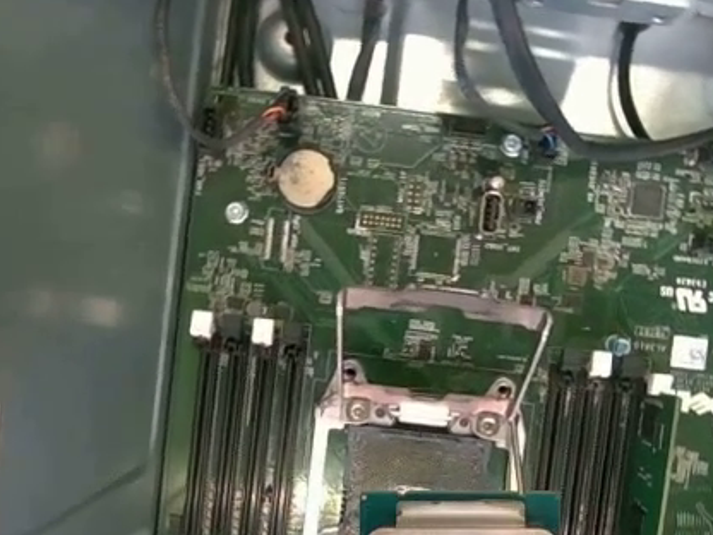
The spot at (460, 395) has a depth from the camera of 23.5 centimeters.
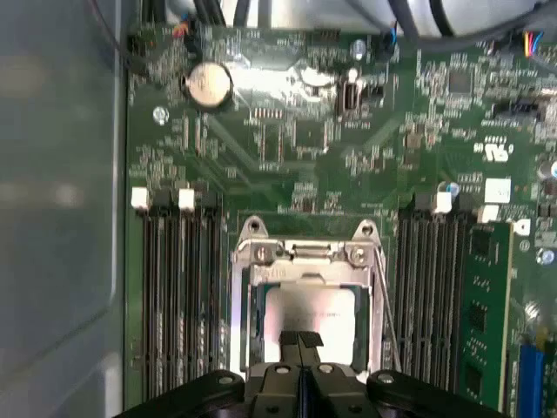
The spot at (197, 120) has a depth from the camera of 16.8 centimeters.
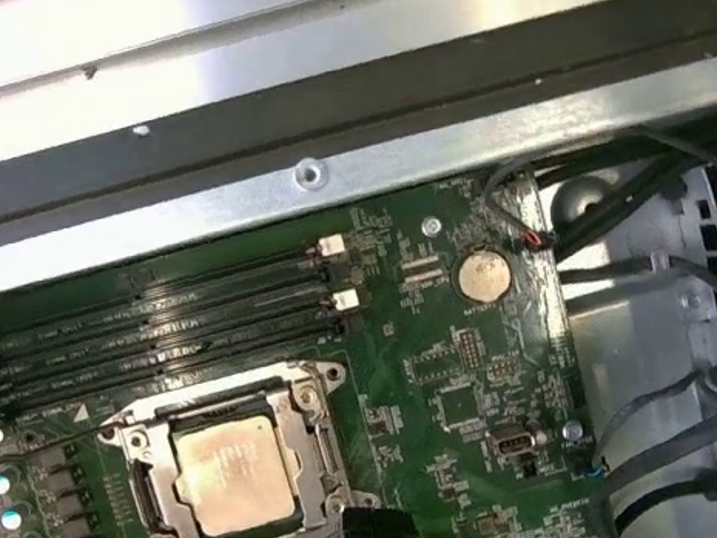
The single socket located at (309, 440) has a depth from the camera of 24.0 centimeters.
